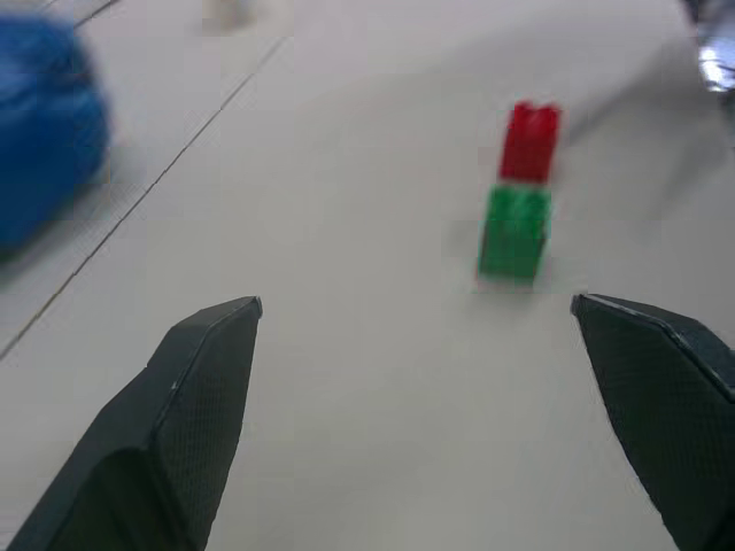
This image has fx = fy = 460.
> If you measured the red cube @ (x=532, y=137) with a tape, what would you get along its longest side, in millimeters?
45 mm
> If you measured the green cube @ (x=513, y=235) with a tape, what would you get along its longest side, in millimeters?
49 mm
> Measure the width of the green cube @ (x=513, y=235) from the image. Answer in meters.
0.030 m
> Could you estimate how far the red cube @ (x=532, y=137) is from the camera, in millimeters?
269 mm
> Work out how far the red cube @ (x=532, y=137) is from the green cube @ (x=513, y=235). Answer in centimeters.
8.2 cm
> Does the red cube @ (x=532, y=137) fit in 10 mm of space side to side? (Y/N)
N
